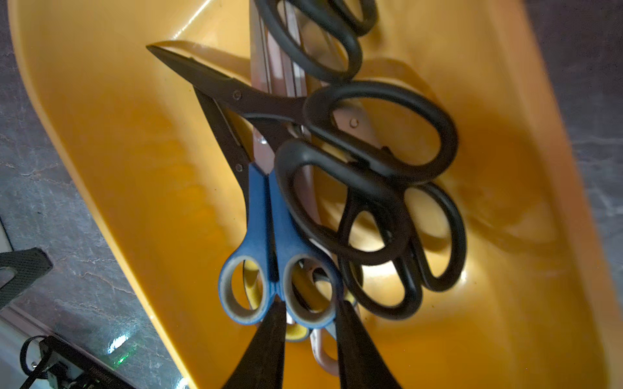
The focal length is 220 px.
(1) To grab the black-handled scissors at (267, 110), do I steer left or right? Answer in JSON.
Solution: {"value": "left"}
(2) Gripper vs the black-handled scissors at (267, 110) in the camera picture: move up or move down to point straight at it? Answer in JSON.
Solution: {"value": "up"}
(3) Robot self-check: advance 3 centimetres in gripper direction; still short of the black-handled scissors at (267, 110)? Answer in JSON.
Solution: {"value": true}
